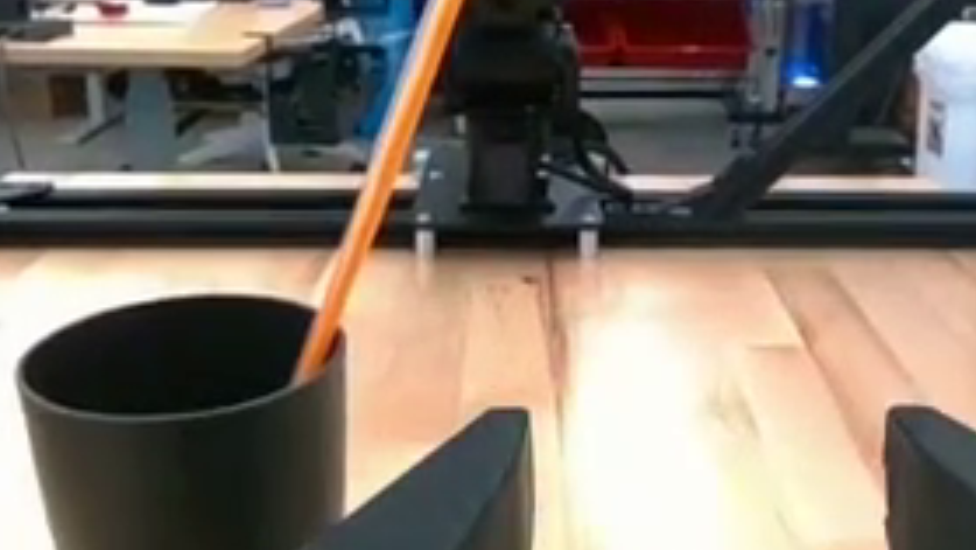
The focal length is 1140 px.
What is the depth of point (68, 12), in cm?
217.3
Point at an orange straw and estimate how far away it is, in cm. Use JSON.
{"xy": [432, 54], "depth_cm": 28.9}
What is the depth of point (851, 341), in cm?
63.7
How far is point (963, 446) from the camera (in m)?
0.094
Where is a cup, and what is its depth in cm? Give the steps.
Position in the image: (190, 446)
Endpoints: (48, 506), (345, 424)
Apparent size = √((345 − 48)² + (506 − 424)²) = 308 px
Real size ≈ 7.0 cm
Distance from the camera = focal length × real size / apparent size = 1140 × 7.0 / 308 = 25.9 cm
